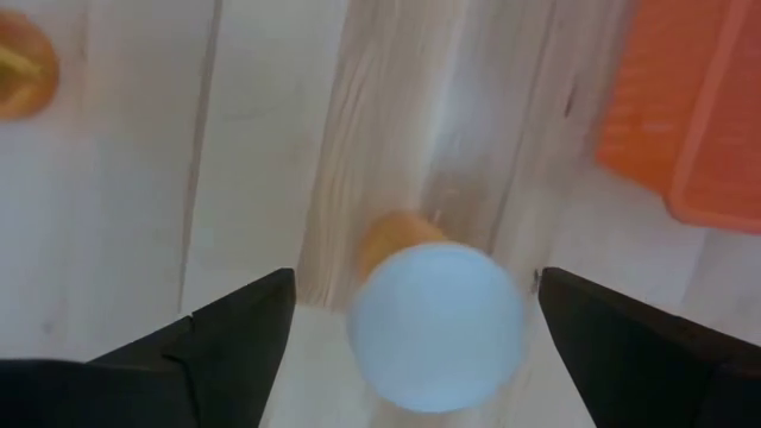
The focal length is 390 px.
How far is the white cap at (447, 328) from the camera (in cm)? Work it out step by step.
Actual size: about 4.3 cm
Edges: (348, 328), (521, 328)
Size in the image = 521 - 348 = 173 px
Depth = focal length * actual size / size in the image = 390 * 4.3 / 173 = 9.7 cm
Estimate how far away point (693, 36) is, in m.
0.105
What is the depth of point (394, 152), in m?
0.152
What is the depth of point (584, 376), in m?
0.086
